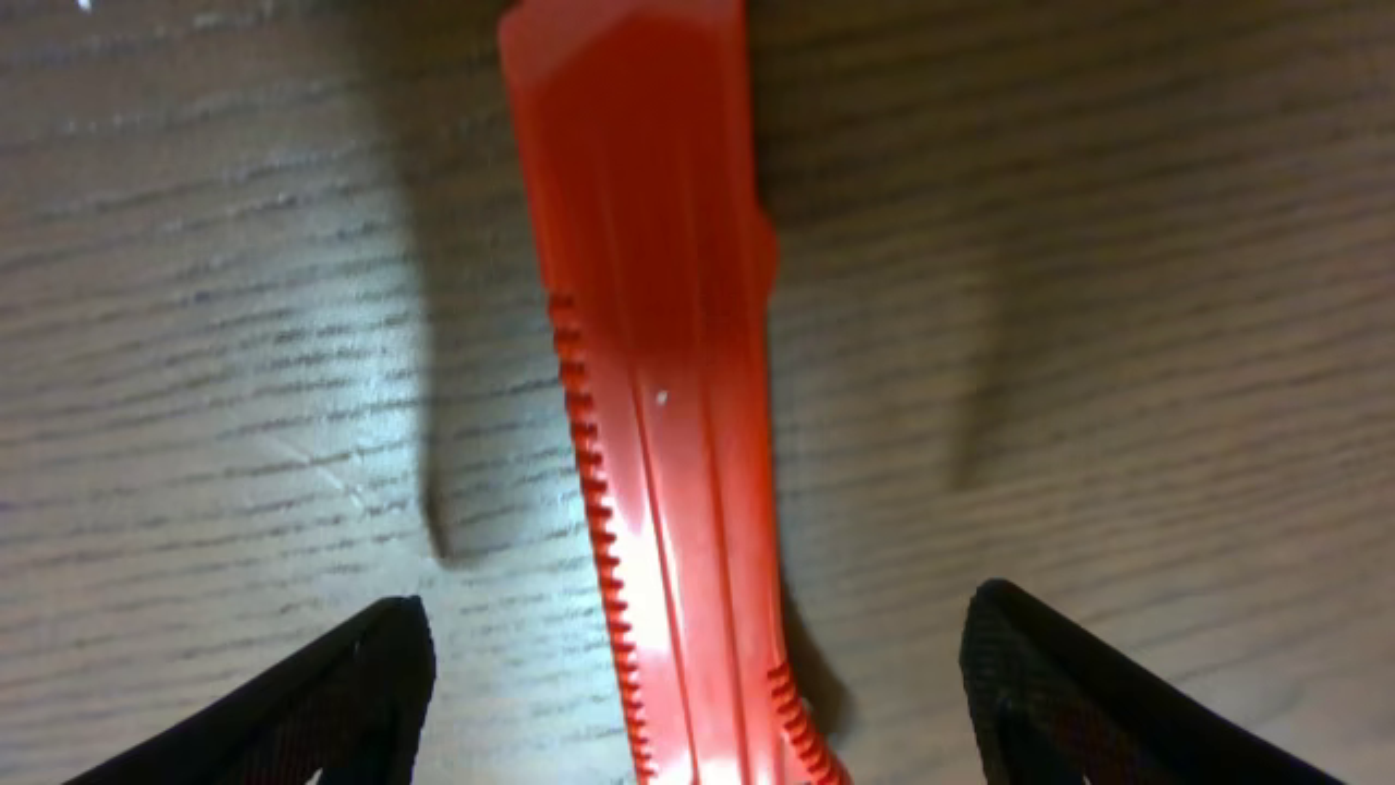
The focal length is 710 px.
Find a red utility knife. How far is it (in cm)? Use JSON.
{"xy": [626, 79], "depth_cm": 6.7}
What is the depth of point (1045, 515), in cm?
11.1
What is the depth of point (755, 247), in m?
0.08
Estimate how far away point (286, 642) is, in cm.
11.2
